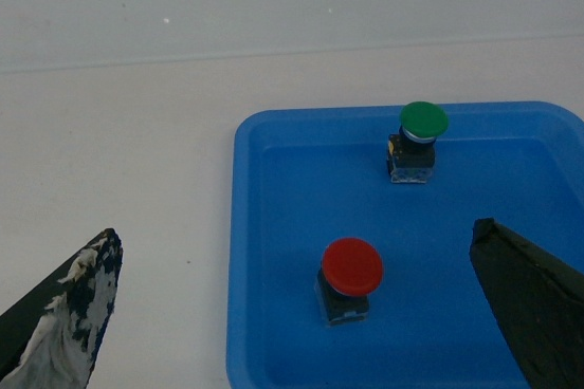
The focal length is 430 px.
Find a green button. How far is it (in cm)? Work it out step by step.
Pixel: (423, 118)
Endpoints: (400, 119), (448, 119)
Apparent size = 448 - 400 = 48 px
Real size ~ 3.8 cm
Distance from the camera = focal length * real size / apparent size = 430 * 3.8 / 48 = 34.0 cm
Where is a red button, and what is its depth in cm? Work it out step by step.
Pixel: (352, 270)
Endpoints: (322, 267), (382, 267)
Apparent size = 382 - 322 = 60 px
Real size ~ 3.7 cm
Distance from the camera = focal length * real size / apparent size = 430 * 3.7 / 60 = 26.5 cm
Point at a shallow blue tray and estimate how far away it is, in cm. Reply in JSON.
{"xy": [312, 185], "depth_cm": 39.4}
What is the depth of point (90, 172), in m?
0.421
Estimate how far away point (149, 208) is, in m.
0.389
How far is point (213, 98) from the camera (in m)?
0.481
